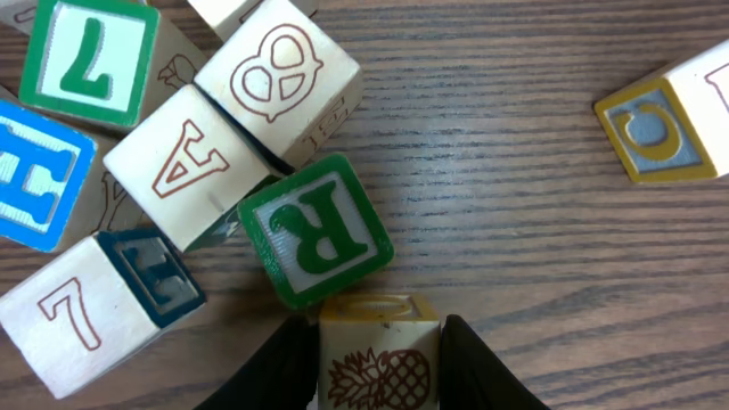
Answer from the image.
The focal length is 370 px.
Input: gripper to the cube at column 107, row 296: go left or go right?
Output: left
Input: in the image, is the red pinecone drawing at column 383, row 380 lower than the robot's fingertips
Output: Yes.
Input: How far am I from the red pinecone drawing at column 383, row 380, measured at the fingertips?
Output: About 1.7 centimeters straight-line.
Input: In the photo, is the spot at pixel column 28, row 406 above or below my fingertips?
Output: The spot at pixel column 28, row 406 appears below the fingertips in the photo.
